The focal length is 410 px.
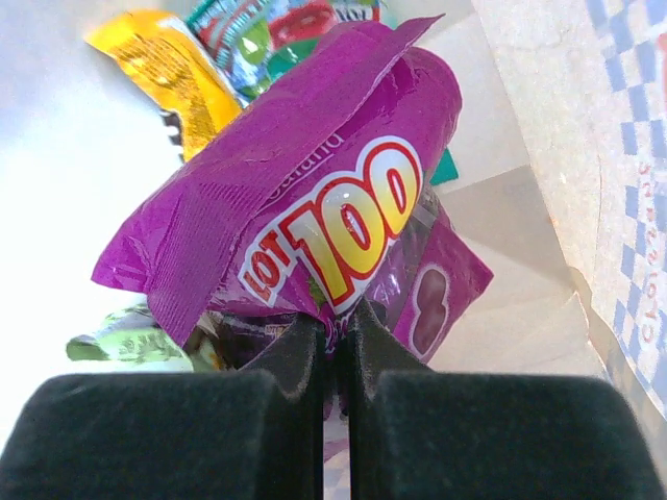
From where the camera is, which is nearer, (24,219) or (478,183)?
(24,219)

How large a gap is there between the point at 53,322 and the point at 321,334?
0.529 ft

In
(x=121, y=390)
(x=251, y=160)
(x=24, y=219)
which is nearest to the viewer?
(x=121, y=390)

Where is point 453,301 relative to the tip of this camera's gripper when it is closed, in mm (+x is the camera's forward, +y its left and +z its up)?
(22, -49, -3)

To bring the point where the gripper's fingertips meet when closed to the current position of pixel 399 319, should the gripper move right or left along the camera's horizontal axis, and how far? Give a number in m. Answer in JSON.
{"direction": "right", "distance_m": 0.022}

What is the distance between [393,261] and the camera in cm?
14.4

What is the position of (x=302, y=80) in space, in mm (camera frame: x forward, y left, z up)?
(133, 12, 57)

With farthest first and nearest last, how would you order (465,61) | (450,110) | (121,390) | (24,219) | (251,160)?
(465,61)
(24,219)
(450,110)
(251,160)
(121,390)

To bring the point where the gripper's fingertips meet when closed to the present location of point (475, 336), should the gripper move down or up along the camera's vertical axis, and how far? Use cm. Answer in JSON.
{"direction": "down", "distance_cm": 4.2}

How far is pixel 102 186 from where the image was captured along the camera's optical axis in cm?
21.7

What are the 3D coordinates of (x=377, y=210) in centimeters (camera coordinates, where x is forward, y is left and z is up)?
(11.9, -1.1, 1.3)

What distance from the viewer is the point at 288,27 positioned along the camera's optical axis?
23.4 cm

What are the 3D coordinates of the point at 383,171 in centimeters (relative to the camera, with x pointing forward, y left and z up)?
(12.1, -1.3, 2.5)

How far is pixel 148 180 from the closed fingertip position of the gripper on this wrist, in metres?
0.15

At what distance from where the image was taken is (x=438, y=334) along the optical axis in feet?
0.54

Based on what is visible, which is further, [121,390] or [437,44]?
[437,44]

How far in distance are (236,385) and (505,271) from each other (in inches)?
10.58

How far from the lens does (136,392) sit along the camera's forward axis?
0.110ft

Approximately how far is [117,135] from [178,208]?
0.15 meters

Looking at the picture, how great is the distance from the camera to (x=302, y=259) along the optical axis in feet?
0.37

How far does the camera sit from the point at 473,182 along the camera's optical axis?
0.866ft

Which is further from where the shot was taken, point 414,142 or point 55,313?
point 55,313

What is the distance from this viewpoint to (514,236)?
26.5 cm

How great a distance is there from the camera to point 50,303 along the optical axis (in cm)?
19.3

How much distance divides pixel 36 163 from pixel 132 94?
6.5 cm

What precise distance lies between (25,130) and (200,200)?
0.509 ft

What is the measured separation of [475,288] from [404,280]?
0.170 ft
